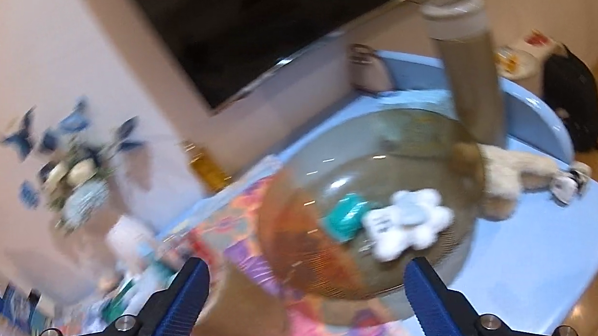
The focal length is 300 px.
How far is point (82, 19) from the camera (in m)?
0.380
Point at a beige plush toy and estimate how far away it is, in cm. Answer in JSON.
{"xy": [508, 173], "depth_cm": 26.1}
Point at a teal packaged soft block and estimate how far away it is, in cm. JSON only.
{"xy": [346, 217], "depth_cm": 35.8}
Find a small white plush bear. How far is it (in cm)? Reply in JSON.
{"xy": [412, 221], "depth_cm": 29.8}
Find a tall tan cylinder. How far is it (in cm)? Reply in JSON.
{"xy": [470, 72], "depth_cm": 26.7}
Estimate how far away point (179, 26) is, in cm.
39.2
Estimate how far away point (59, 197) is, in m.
0.454
